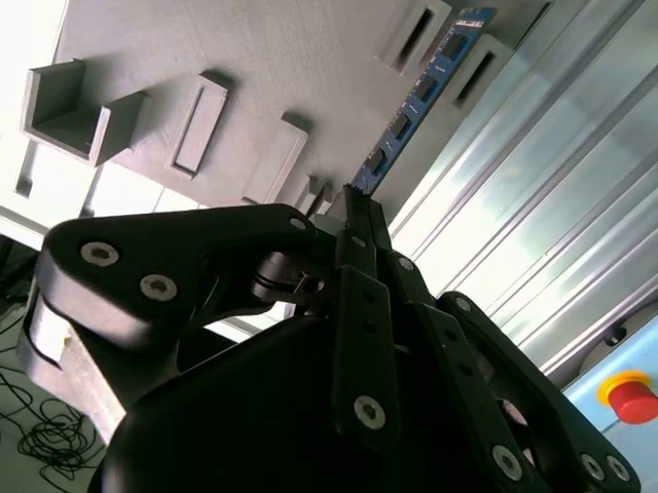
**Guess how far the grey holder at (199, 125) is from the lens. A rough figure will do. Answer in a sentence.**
The distance from the camera to the grey holder at (199, 125) is 0.22 m.

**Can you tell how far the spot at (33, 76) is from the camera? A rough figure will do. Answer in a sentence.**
The picture puts the spot at (33, 76) at a depth of 0.18 m.

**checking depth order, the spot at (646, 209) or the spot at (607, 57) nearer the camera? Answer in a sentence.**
Of the spot at (607, 57) and the spot at (646, 209), the one nearer the lens is the spot at (607, 57).

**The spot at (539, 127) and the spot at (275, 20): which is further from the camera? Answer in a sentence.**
Of the spot at (539, 127) and the spot at (275, 20), the one farther from the camera is the spot at (539, 127).

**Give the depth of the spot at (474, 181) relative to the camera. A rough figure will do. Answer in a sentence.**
The picture puts the spot at (474, 181) at a depth of 0.25 m.

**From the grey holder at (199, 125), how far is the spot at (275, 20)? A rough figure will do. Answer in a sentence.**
The direct distance between the grey holder at (199, 125) and the spot at (275, 20) works out to 0.07 m.

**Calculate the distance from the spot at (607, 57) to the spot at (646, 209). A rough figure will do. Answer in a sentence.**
Between the spot at (607, 57) and the spot at (646, 209), the distance is 0.10 m.

